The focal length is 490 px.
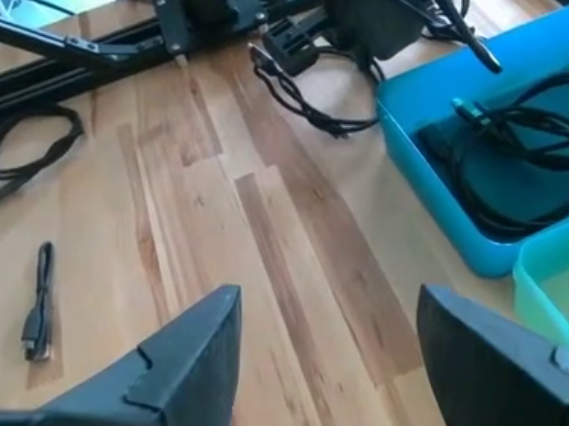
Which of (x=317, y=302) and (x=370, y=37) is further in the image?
(x=370, y=37)

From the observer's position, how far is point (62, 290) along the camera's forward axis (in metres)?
0.449

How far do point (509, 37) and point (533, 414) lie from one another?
45.4 cm

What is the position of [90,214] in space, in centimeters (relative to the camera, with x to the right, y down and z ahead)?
(-19.5, 0.2, 49.5)

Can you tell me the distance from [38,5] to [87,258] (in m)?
0.505

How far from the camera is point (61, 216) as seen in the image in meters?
0.501

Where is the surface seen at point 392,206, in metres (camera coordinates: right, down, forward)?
(0.096, -0.005, 0.436)

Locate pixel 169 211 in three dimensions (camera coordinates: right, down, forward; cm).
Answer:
(-11.2, -0.1, 48.0)

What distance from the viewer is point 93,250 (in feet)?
1.537

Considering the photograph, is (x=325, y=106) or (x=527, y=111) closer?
(x=527, y=111)

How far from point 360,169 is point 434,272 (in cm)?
12.6

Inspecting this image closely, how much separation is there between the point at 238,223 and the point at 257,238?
0.085 feet

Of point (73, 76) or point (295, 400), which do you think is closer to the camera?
point (295, 400)

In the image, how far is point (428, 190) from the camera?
1.300ft

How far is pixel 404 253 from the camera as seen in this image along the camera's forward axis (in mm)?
407

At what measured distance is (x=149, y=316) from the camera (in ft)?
1.369

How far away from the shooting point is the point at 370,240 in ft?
1.380

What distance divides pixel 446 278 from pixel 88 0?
2.235ft

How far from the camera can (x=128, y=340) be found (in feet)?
1.339

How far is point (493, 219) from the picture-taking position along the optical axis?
40.3cm

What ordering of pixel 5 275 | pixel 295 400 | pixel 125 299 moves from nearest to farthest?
1. pixel 295 400
2. pixel 125 299
3. pixel 5 275

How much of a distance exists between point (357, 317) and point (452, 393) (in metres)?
0.301

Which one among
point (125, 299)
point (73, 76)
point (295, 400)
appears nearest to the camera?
point (295, 400)
